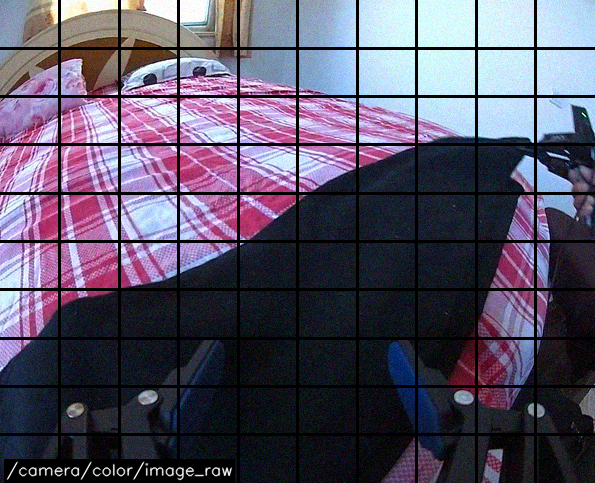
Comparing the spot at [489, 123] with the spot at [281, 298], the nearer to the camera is the spot at [281, 298].
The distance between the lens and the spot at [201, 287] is 14.1 cm.
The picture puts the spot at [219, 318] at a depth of 12.8 cm.
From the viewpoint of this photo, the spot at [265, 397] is 10.3 cm away.
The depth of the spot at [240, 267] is 15.6 cm.
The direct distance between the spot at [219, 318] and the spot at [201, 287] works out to 2.3 cm.
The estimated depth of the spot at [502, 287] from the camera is 18.5 cm.
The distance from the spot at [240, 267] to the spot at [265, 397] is 7.5 cm.
